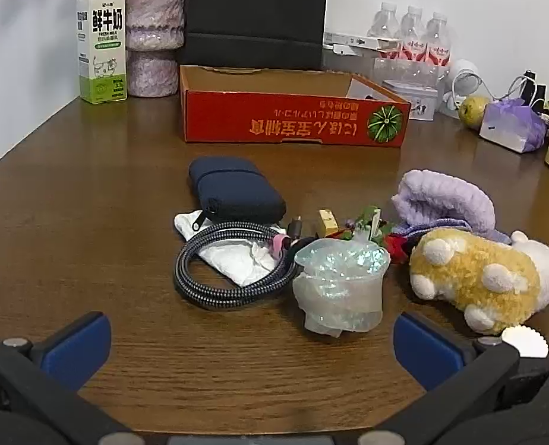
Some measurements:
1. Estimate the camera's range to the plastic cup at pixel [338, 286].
254 mm
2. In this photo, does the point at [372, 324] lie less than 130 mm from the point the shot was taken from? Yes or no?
No
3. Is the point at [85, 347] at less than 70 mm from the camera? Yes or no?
No
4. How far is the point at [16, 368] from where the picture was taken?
77 mm
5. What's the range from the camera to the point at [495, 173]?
600 mm
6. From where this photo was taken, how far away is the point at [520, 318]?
266 mm
